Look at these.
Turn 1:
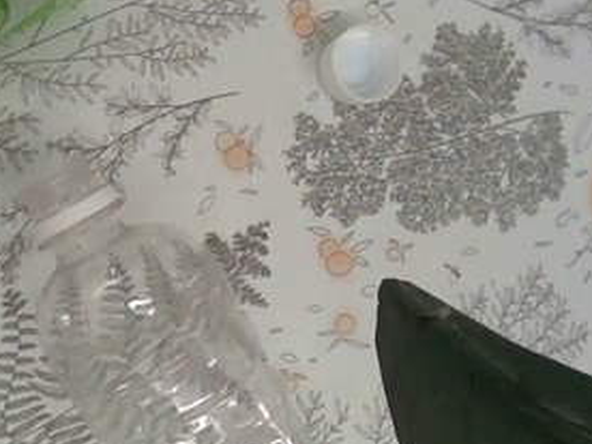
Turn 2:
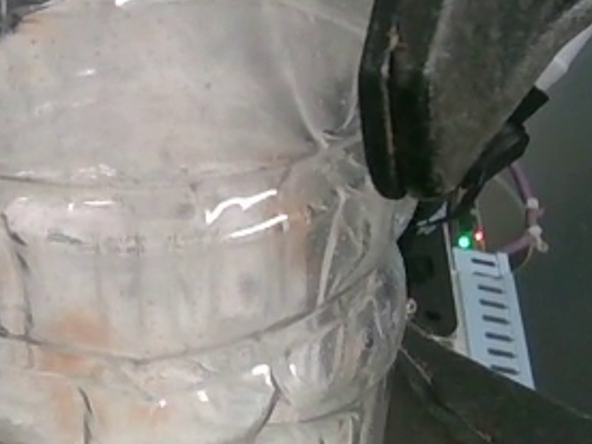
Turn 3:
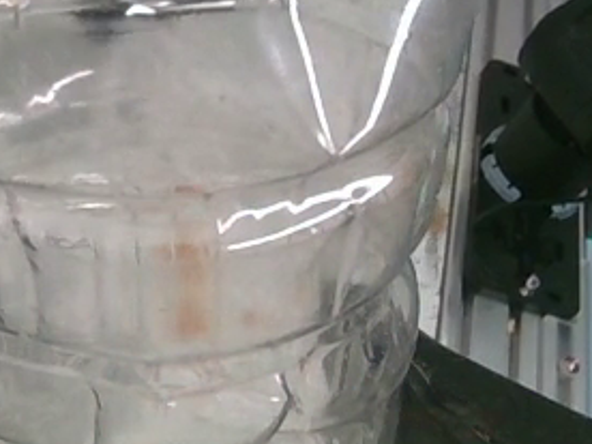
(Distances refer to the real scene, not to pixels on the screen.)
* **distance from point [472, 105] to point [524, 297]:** 6.1 inches
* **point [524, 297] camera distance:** 20.9 inches
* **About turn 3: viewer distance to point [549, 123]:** 20.5 inches
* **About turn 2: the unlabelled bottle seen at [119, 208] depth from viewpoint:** 3.1 inches
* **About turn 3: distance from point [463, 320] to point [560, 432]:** 17.4 inches
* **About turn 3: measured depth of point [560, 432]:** 3.3 inches
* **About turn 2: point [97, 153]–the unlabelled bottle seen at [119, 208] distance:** 0.2 inches
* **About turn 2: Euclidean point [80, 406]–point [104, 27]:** 1.7 inches
